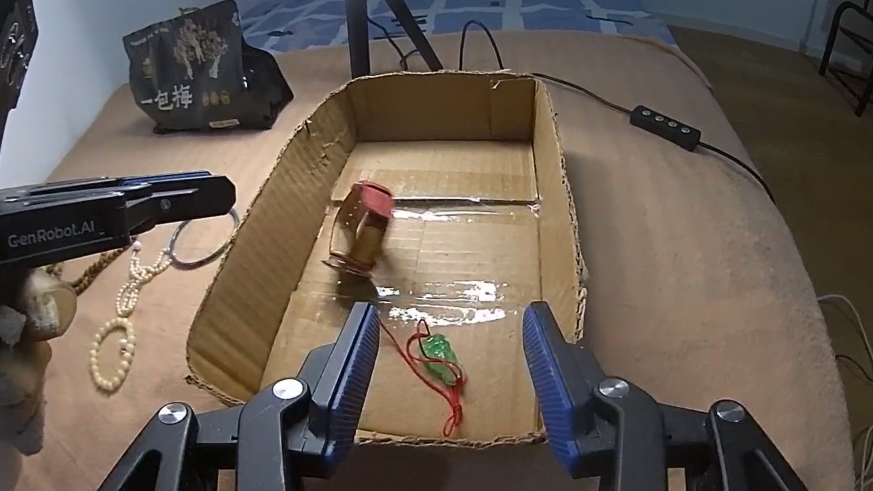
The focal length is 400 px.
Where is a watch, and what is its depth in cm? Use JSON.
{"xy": [365, 228], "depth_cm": 22.6}
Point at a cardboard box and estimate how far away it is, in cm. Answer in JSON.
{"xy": [560, 192], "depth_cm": 21.6}
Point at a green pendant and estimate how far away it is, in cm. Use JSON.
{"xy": [437, 352], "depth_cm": 20.2}
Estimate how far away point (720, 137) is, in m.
0.33
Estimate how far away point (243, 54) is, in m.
0.35
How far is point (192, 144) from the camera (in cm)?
40.4
